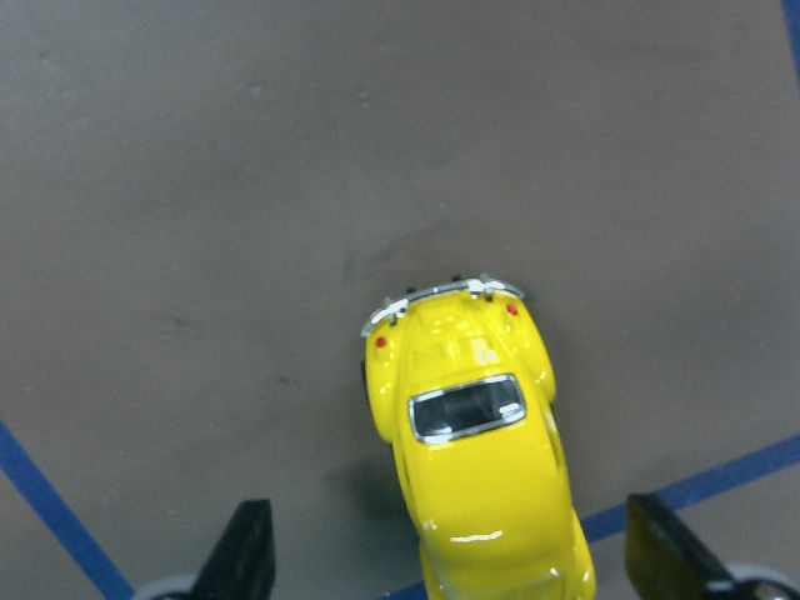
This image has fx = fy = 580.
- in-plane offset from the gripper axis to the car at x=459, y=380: 0.1 cm to the right, 4.3 cm up
